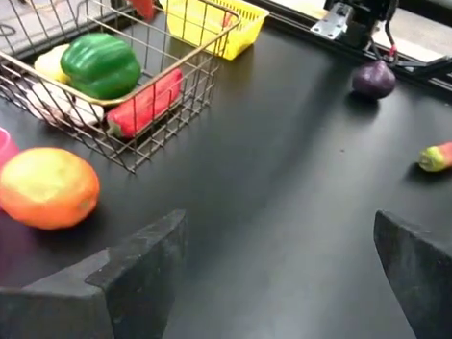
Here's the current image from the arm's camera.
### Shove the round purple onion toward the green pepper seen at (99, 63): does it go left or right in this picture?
left

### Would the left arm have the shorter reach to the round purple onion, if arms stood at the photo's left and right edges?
no

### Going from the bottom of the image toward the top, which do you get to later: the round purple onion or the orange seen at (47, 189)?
the round purple onion

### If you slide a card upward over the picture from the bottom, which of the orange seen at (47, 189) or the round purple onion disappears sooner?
the orange

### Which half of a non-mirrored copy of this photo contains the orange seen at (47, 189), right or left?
left

